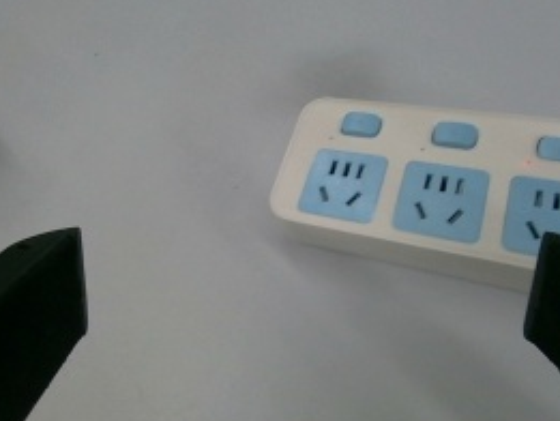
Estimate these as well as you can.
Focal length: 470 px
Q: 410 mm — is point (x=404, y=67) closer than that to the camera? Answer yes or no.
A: Yes
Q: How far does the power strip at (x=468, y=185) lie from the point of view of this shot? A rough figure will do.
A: Approximately 20 cm.
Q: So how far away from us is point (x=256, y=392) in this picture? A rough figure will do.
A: Close to 21 cm.
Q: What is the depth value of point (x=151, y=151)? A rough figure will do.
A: Point (x=151, y=151) sits about 29 cm away.
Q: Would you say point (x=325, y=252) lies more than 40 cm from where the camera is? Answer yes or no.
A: No
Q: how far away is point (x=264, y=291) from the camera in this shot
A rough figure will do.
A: It's about 23 cm away.
